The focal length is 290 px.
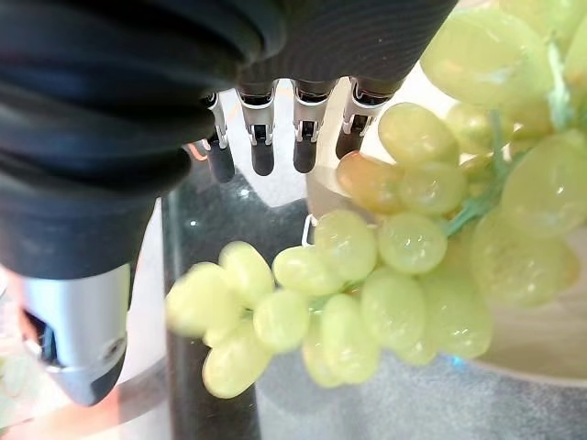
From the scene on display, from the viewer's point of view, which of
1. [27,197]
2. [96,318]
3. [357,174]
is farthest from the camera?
[357,174]

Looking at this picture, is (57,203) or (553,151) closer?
(57,203)

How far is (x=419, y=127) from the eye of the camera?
0.325 feet

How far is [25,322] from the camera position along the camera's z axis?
71mm

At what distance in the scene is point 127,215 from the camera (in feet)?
0.212

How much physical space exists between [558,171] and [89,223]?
0.394 ft

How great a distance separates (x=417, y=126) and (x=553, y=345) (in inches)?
4.51

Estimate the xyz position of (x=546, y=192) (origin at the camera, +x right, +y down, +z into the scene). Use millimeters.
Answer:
(75, -12, 82)

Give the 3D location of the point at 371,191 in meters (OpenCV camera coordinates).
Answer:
(0.035, -0.016, 0.111)

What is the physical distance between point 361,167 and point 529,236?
0.058 m

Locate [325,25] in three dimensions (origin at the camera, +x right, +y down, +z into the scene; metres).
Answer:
(0.010, -0.045, 0.063)

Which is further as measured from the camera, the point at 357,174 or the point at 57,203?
the point at 357,174

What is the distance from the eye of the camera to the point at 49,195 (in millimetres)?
53

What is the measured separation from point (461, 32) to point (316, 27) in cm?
5.6

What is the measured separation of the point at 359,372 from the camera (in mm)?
88

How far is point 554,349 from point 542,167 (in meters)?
0.091

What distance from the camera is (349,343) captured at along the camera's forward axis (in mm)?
87

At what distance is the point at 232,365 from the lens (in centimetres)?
9.5

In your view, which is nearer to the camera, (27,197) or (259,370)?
(27,197)

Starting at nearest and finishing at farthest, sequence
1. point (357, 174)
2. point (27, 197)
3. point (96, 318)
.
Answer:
point (27, 197)
point (96, 318)
point (357, 174)

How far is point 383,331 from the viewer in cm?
8.6

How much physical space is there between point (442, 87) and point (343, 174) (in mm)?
44

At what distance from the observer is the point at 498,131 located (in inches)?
3.88
